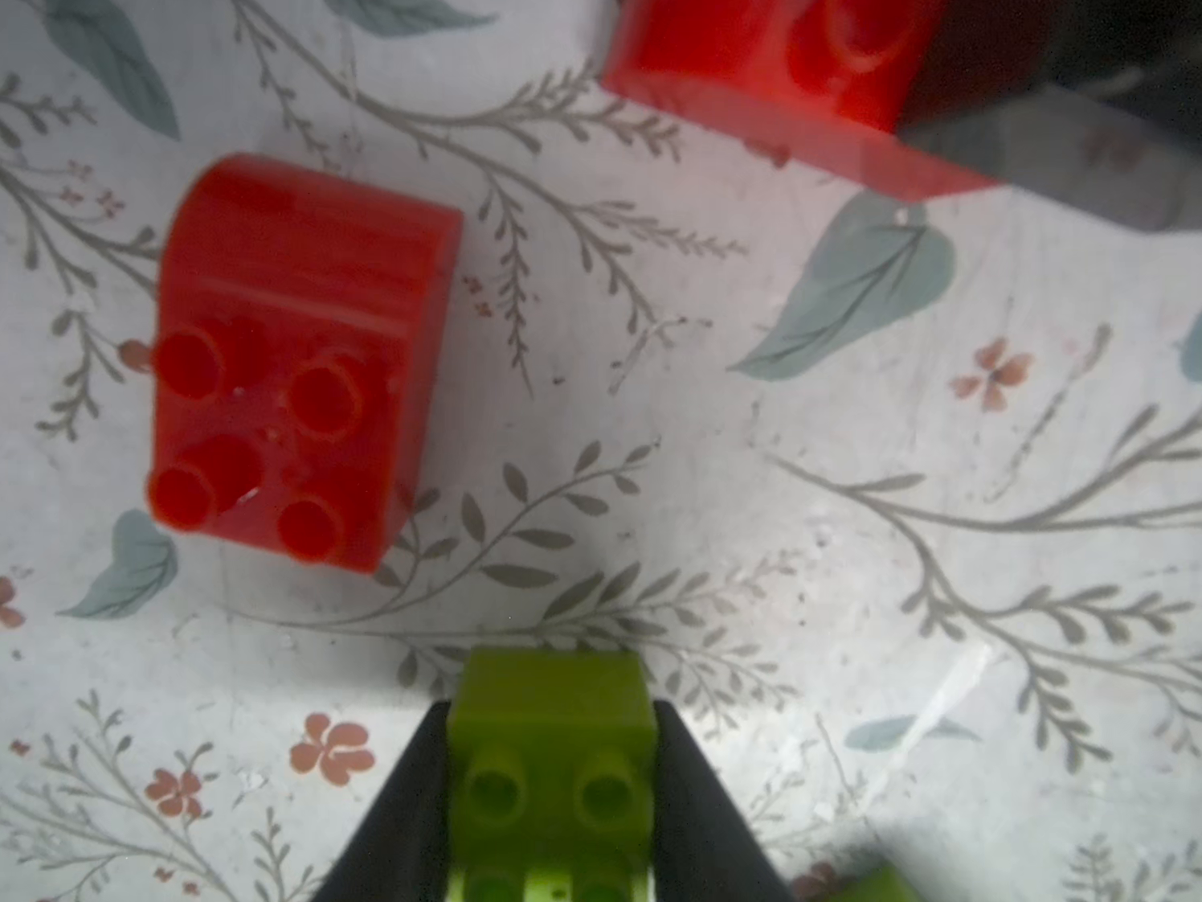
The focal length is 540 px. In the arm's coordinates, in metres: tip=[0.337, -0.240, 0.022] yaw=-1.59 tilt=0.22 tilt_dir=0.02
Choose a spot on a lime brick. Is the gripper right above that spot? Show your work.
Lime brick: at (551, 775)
Spot straight below the gripper: (547, 726)
Error right in the picture: about 0.001 m
Error up in the picture: about 0.007 m (as if seen from straight overhead; perspective puts the point's pixel below the landing spot)
Picture right, in the arm's axes = (cos(yaw), sin(yaw)) = (cos(-1.59), sin(-1.59)) = (-0.019, -1.000)
Picture up, in the arm's axes = (-sin(yaw), cos(yaw)) = (1.000, -0.019)
Move = error right * picture right + error up * picture up = 0.001 * (-0.019, -1.000) + 0.007 * (1.000, -0.019) = (0.007, -0.001) m
Goal = tip + move = (0.337, -0.240) + (0.007, -0.001) = (0.344, -0.241) m
Distance to move = sqrt(0.007^2 + (-0.001)^2) = 0.007 m
Lined up (within 0.02 m)? 0.007 < 0.02, so yes
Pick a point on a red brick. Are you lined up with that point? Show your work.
Red brick: at (292, 357)
Spot straight below the gripper: (547, 726)
Error right in the picture: about -0.031 m
Error up in the picture: about 0.063 m
Picture right, in the arm's axes = (cos(yaw), sin(yaw)) = (cos(-1.59), sin(-1.59)) = (-0.019, -1.000)
Picture up, in the arm's axes = (-sin(yaw), cos(yaw)) = (1.000, -0.019)
Move = error right * picture right + error up * picture up = -0.031 * (-0.019, -1.000) + 0.063 * (1.000, -0.019) = (0.064, 0.030) m
Goal = tip + move = (0.337, -0.240) + (0.064, 0.030) = (0.401, -0.210) m
Distance to move = sqrt(0.064^2 + 0.030^2) = 0.071 m
Lined up (within 0.02 m)? 0.071 >= 0.02, so no
